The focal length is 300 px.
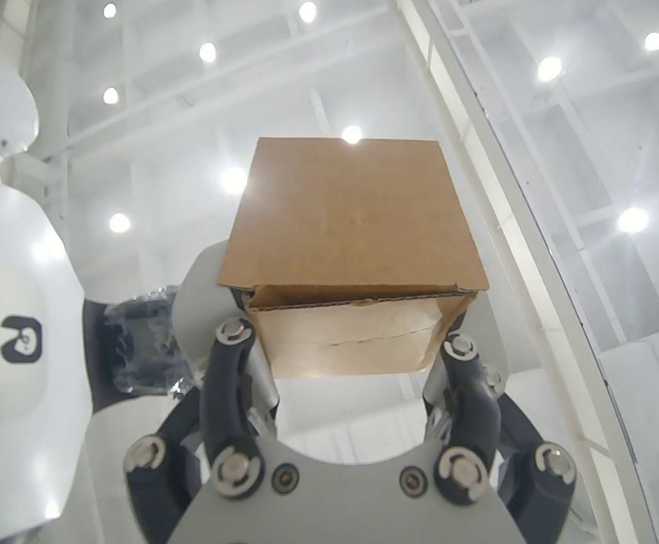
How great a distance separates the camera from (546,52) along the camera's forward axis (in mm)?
5442

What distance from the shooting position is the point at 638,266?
4.549m

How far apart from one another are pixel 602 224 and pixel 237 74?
336.33 inches

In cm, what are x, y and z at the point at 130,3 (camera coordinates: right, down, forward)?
(-533.2, -712.0, 759.8)

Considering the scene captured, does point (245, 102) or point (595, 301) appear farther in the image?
point (245, 102)

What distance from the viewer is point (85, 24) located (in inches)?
304.14

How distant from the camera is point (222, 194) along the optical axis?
692.2 cm

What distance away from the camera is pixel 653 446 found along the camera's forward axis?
3622 mm

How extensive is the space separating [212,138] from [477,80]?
6057 mm

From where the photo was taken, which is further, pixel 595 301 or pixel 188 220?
pixel 188 220

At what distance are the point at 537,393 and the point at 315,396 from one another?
3794 mm

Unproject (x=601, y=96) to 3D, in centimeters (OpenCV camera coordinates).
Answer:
(527.3, -340.9, 516.2)

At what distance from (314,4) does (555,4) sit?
17.962 ft

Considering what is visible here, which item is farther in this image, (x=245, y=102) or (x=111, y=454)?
(x=245, y=102)

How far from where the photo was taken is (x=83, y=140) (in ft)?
22.892

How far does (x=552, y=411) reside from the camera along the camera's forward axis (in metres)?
4.405

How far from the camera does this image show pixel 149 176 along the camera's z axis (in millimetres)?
7081

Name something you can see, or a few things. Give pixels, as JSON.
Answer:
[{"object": "carton", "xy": [349, 229]}]
